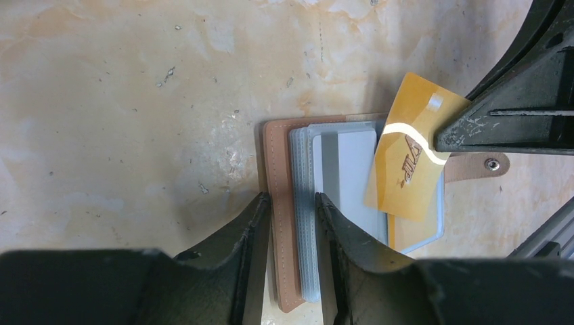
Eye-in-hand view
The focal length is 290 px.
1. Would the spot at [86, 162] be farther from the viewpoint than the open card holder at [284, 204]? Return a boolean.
False
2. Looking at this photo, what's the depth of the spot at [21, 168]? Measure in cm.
The spot at [21, 168] sits about 10.1 centimetres away.
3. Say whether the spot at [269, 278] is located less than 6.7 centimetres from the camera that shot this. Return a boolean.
False
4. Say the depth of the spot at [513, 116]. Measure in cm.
I'd estimate 17.5 centimetres.
